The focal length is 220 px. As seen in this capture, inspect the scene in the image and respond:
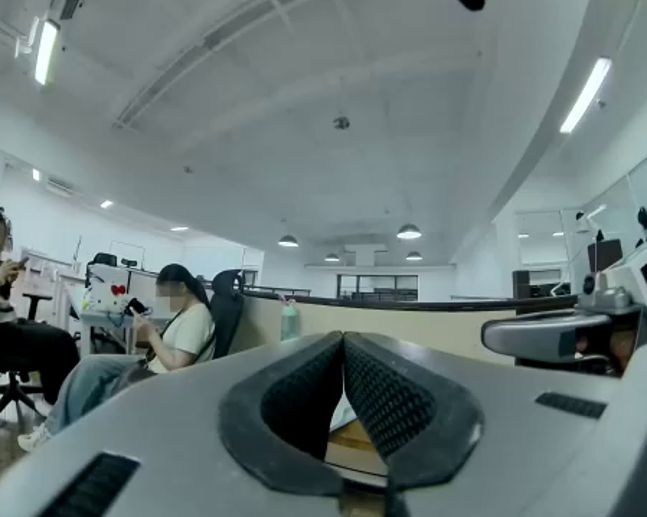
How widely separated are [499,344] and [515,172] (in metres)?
2.45

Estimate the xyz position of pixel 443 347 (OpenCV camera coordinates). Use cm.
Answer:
(52.9, 41.6, 87.9)

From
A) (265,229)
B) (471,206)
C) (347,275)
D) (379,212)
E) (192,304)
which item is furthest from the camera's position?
(347,275)

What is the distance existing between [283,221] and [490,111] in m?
5.49

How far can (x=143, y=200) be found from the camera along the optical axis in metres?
3.32

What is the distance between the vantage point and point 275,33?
1592 millimetres

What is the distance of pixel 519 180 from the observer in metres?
1.71

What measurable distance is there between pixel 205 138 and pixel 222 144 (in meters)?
0.33

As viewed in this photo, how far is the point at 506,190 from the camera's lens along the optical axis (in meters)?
1.99

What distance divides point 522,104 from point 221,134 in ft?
13.46

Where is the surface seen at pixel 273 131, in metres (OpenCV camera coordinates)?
(-0.845, -2.033, 3.112)

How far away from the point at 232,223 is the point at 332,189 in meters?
2.52

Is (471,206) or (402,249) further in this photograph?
(402,249)

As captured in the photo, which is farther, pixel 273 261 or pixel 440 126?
pixel 273 261

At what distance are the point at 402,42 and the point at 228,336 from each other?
10.101ft

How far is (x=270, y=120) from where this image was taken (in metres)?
2.88

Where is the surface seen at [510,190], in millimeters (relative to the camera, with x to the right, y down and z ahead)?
(2207, -741, 1959)

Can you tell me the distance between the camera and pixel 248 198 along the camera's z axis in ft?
16.83

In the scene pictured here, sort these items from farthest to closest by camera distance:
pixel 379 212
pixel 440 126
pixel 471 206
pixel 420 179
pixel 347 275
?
pixel 347 275 → pixel 379 212 → pixel 420 179 → pixel 471 206 → pixel 440 126

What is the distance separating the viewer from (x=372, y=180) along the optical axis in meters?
4.13

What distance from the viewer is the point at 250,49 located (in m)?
1.77

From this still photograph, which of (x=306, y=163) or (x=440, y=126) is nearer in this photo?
(x=440, y=126)

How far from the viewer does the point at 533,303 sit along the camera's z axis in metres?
0.75
